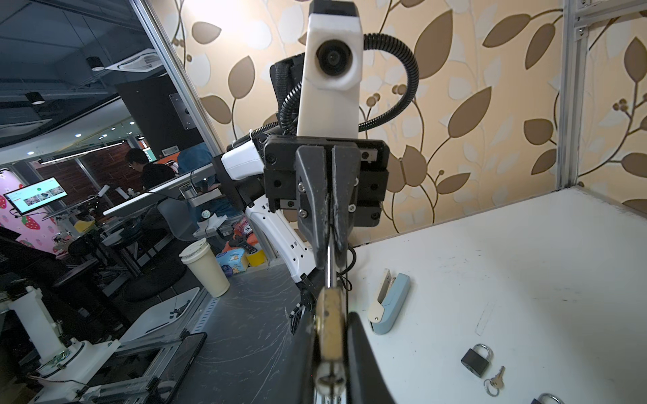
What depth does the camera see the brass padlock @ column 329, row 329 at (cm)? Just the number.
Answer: 8.0
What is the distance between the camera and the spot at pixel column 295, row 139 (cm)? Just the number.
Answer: 17.6
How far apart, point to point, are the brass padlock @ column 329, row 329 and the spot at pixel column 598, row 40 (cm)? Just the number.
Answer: 88.2
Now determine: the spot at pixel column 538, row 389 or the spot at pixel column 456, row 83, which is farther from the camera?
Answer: spot at pixel column 456, row 83
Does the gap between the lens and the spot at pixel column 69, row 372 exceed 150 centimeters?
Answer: no
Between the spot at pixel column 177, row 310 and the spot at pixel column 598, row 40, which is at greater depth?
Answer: spot at pixel column 177, row 310
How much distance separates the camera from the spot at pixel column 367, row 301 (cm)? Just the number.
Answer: 57.9
